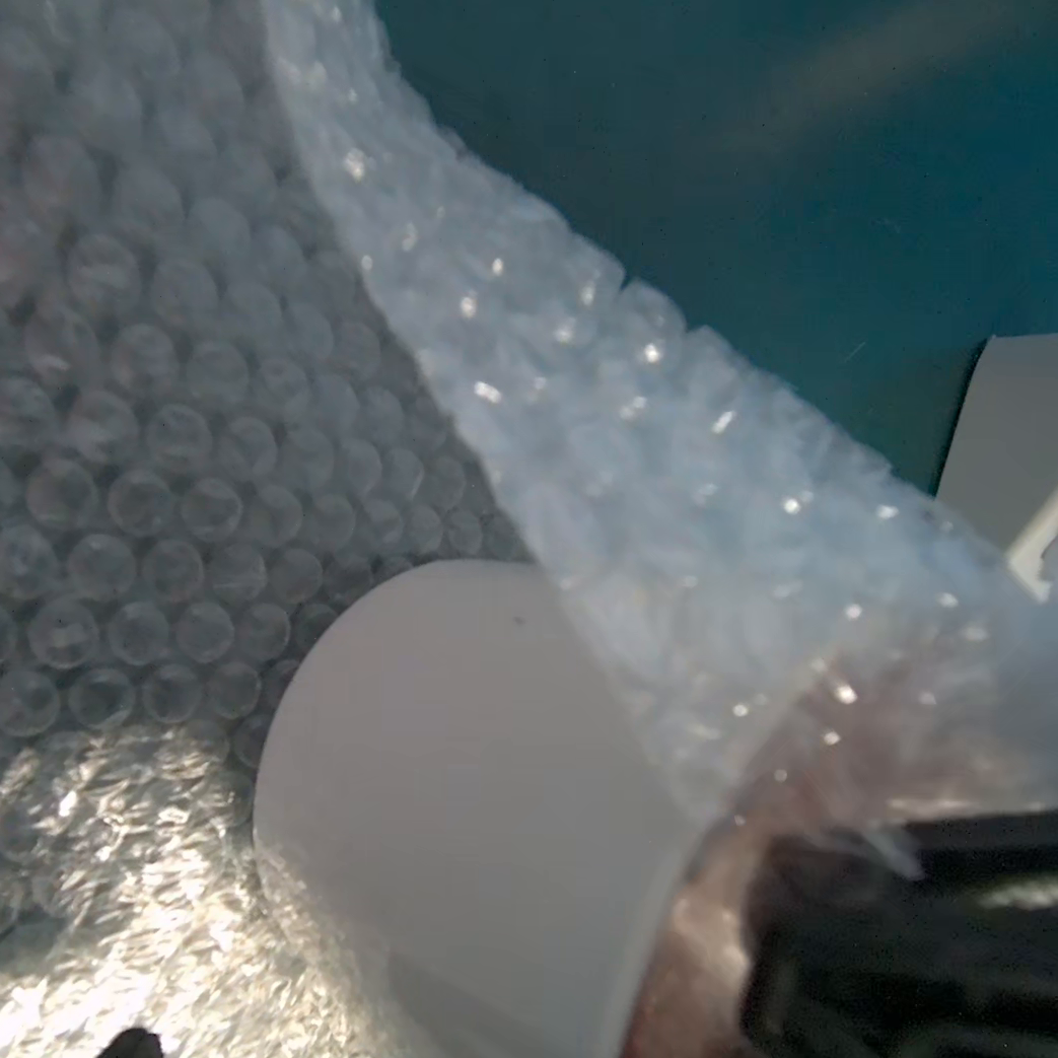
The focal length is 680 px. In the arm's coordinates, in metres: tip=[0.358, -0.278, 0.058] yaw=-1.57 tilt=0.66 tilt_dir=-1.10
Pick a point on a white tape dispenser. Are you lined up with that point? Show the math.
White tape dispenser: at (1054, 432)
Spot straight below the gripper: (311, 864)
Offset right in the picture ≈ 0.261 m
Offset up in the picture ≈ 0.083 m
Picture right, in the arm's axes = (cos(yaw), sin(yaw)) = (cos(-1.57), sin(-1.57)) = (0.001, -1.000)
Picture up, in the arm's axes = (-sin(yaw), cos(yaw)) = (1.000, 0.001)
Move = offset right × picture right + offset up × picture up = 0.261 × (0.001, -1.000) + 0.083 × (1.000, 0.001) = (0.083, -0.261) m
New position = tip + move = (0.358, -0.278) + (0.083, -0.261) = (0.441, -0.539) m
Distance to move = √(0.083² + (-0.261)²) = 0.274 m
Lined up (within 0.02 m)? 0.274 ≥ 0.02, so no
